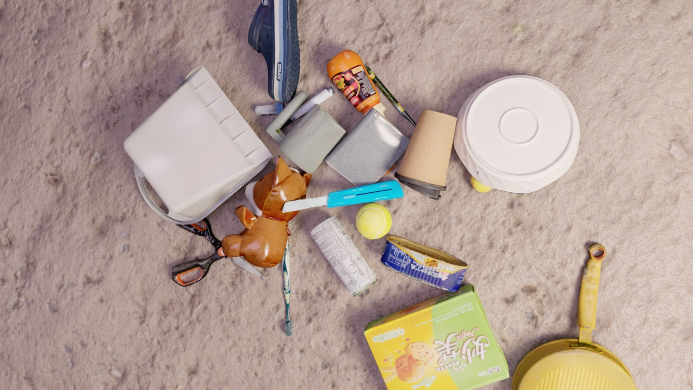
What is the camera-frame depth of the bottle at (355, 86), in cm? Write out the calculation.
Edge pixels: (345, 50), (383, 115)
Actual span across the view ≈ 13.7 cm
Apparent span = √((383 - 345)² + (115 - 50)²) = 75 px
Focal length ≈ 500 px
Depth = focal length · actual span / apparent span = 500 · 13.7 / 75 = 91.3 cm
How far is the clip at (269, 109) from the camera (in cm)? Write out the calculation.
Edge pixels: (254, 111), (284, 106)
Actual span across the view ≈ 5.8 cm
Apparent span = √((284 - 254)² + (111 - 106)²) = 30 px
Depth = focal length · actual span / apparent span = 500 · 5.8 / 30 = 96.7 cm
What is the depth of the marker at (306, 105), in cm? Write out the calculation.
Edge pixels: (282, 125), (333, 89)
Actual span across the view ≈ 11.9 cm
Apparent span = √((333 - 282)² + (125 - 89)²) = 62 px
Depth = focal length · actual span / apparent span = 500 · 11.9 / 62 = 96.0 cm
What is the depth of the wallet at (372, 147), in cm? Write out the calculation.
Edge pixels: (393, 124), (344, 178)
Actual span across the view ≈ 13.1 cm
Apparent span = √((393 - 344)² + (178 - 124)²) = 73 px
Depth = focal length · actual span / apparent span = 500 · 13.1 / 73 = 89.7 cm
